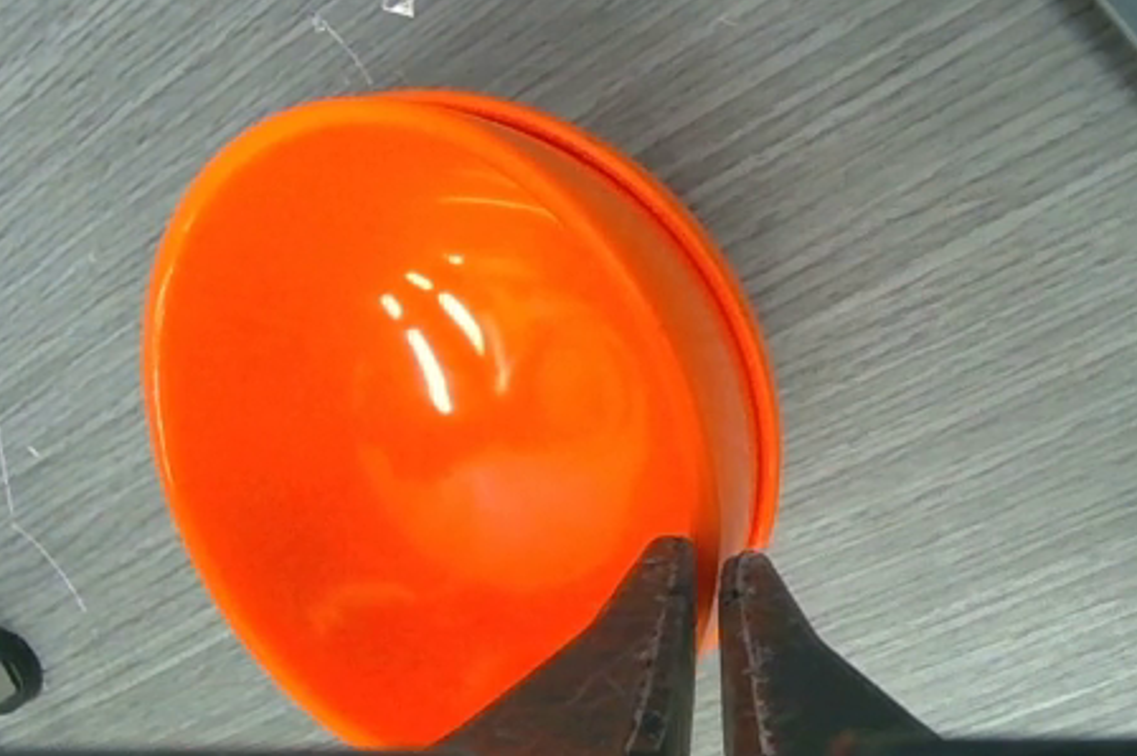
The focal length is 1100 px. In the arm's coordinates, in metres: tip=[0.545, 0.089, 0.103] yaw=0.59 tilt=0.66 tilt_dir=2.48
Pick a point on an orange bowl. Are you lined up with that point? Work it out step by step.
Orange bowl: pixel (458, 389)
Spot straight below the gripper: (806, 429)
Error right in the picture ≈ -0.053 m
Error up in the picture ≈ 0.016 m
Picture right, in the arm's axes = (cos(yaw), sin(yaw)) = (cos(0.59), sin(0.59)) = (0.831, 0.556)
Picture up, in the arm's axes = (-sin(yaw), cos(yaw)) = (-0.556, 0.831)
Move = error right * picture right + error up * picture up = -0.053 * (0.831, 0.556) + 0.016 * (-0.556, 0.831) = (-0.053, -0.016) m
Goal = tip + move = (0.545, 0.089) + (-0.053, -0.016) = (0.492, 0.073) m
Length of the move = sqrt((-0.053)^2 + (-0.016)^2) = 0.055 m
Lined up (within 0.02 m)? 0.055 >= 0.02, so no
